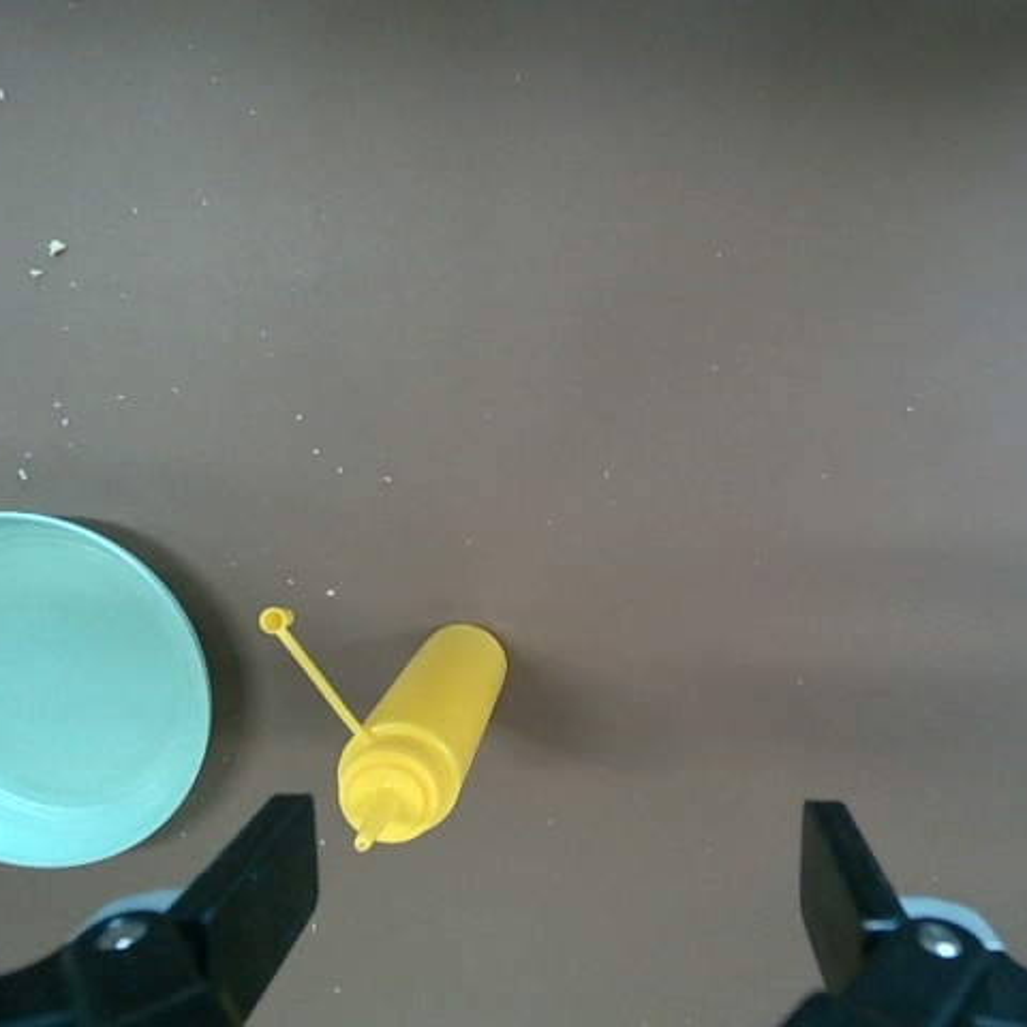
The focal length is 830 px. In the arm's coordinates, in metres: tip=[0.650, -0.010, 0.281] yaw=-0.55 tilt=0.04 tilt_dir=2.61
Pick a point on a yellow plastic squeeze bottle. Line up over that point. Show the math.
Yellow plastic squeeze bottle: pixel (405, 760)
Where the gripper would land: (616, 568)
Offset right in the image ~ -0.073 m
Offset up in the image ~ -0.044 m
Image right, in the arm's axes = (cos(yaw), sin(yaw)) = (cos(-0.55), sin(-0.55)) = (0.853, -0.523)
Image up, in the arm's axes = (-sin(yaw), cos(yaw)) = (0.523, 0.853)
Move = offset right * image right + offset up * image up = -0.073 * (0.853, -0.523) + (-0.044) * (0.523, 0.853) = (-0.085, 0.001) m
Goal = tip + move = (0.650, -0.010) + (-0.085, 0.001) = (0.565, -0.009) m
Length of the move = sqrt((-0.085)**2 + 0.001**2) = 0.085 m
Lined up already (within 0.02 m)? 0.085 >= 0.02, so no
